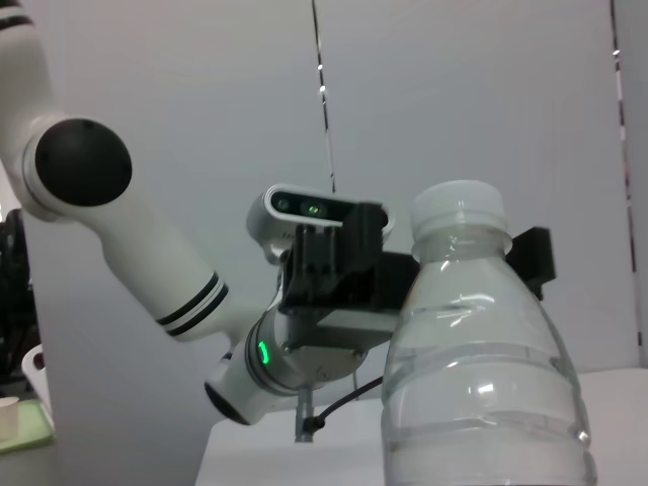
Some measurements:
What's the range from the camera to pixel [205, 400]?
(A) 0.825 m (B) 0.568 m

A

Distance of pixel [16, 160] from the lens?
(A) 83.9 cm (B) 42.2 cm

B

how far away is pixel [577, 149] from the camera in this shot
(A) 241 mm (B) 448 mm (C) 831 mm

C

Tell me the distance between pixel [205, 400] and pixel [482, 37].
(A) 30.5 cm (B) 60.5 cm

B

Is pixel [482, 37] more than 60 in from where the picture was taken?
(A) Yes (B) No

B

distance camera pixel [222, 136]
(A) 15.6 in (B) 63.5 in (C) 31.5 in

C

